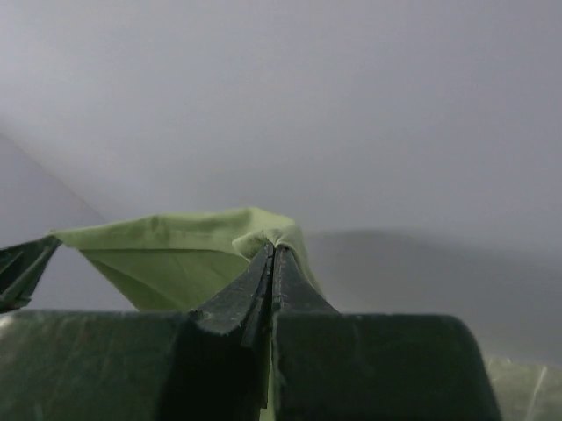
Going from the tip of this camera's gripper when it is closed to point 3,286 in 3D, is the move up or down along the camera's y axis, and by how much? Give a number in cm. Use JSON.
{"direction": "down", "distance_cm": 6.9}

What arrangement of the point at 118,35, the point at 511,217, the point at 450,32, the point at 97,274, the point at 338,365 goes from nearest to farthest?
the point at 338,365 → the point at 450,32 → the point at 511,217 → the point at 118,35 → the point at 97,274

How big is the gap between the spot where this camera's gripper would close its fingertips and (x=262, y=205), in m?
0.352

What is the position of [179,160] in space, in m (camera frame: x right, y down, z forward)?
(-0.158, -0.071, 0.502)

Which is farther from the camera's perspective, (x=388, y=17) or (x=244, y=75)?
(x=244, y=75)

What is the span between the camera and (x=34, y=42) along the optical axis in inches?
17.33

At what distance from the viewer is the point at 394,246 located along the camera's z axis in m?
0.451

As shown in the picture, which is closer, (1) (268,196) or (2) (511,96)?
(2) (511,96)

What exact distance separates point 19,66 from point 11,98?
0.110 metres

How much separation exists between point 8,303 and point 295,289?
44.1cm

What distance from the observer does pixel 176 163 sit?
0.515 metres

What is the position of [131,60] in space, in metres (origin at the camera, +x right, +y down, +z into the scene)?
(-0.182, -0.171, 0.395)

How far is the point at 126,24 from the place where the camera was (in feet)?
1.183

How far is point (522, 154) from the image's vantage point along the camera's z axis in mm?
287

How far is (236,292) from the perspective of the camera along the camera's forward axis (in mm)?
91

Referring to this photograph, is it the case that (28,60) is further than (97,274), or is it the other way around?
(97,274)

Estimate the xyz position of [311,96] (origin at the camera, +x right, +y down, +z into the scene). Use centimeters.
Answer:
(2.2, -10.8, 33.2)

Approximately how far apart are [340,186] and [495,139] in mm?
166

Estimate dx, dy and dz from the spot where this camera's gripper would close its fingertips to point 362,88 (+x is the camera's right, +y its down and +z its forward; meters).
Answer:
(0.071, -0.125, 0.155)

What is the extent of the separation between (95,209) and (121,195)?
17.8 centimetres

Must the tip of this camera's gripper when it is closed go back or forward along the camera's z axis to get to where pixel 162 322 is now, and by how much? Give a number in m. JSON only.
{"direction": "back", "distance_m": 0.116}

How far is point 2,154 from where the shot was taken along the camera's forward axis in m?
0.689

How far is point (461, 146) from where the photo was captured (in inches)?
11.98

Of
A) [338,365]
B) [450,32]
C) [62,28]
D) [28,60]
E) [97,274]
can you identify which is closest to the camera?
[338,365]

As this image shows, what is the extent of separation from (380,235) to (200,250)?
0.823 ft

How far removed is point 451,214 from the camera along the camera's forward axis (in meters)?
0.369

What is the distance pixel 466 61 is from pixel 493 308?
14.19 inches
